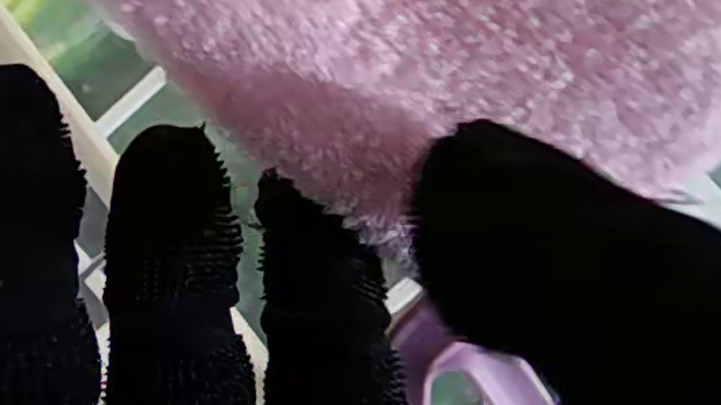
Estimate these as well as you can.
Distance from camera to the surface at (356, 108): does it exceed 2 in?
Yes

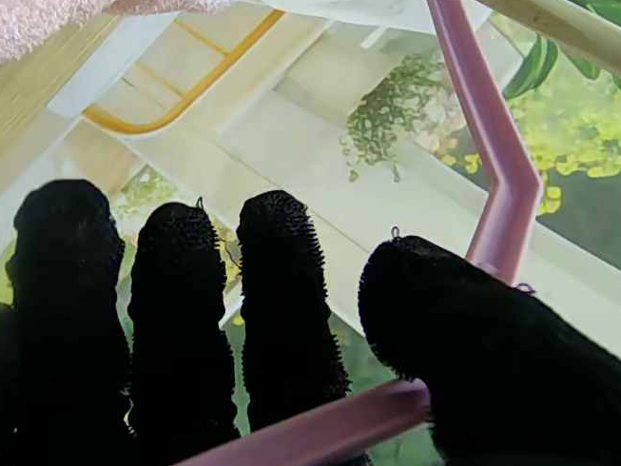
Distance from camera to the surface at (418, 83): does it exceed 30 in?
No

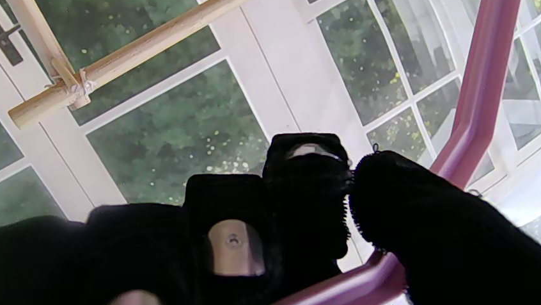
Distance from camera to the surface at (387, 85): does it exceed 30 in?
No

